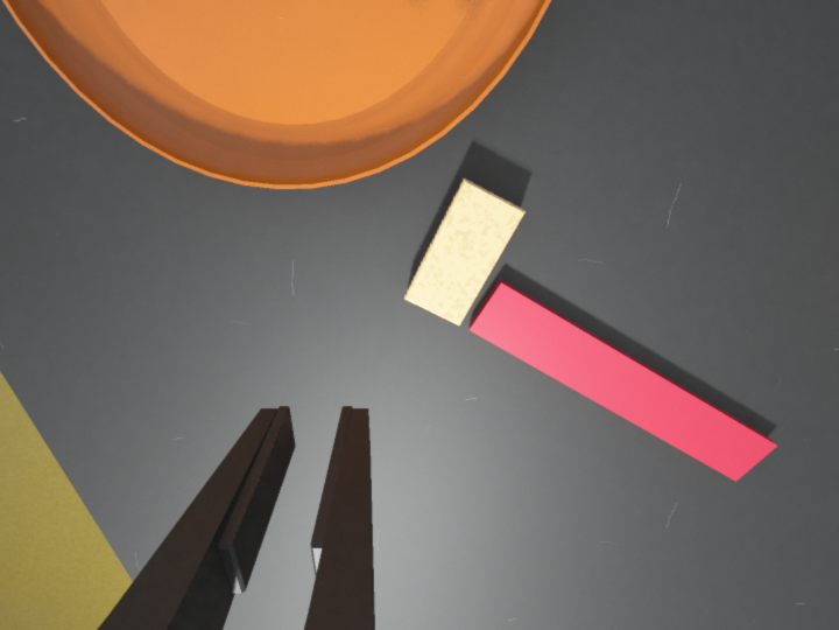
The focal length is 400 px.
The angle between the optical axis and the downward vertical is 21°.
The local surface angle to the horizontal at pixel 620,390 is 0°.
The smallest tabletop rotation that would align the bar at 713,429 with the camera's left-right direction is 30°.
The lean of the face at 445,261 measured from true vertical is 90°.
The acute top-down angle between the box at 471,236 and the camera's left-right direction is 64°.
